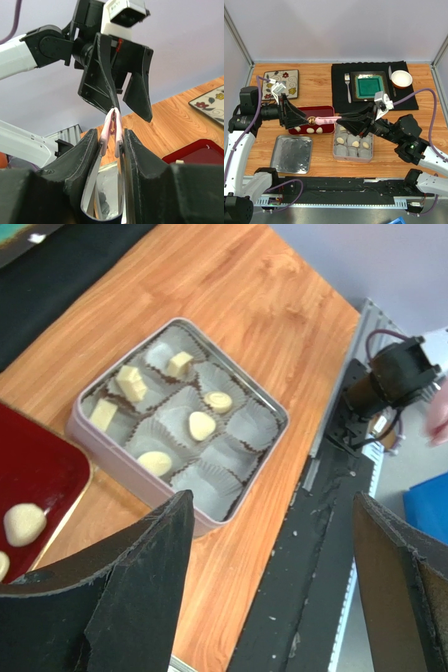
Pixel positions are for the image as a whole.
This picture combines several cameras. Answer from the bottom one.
[request] I'm wondering whether the pale rectangular metal tin at <124, 469> is less wide than 0.1 m. Answer in JSON.
[reply] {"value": false}
[request] Tell me how far into the scene the pale rectangular metal tin at <124, 469> sits, measured from the camera. [m] Answer in JSON.
[reply] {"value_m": 0.376}
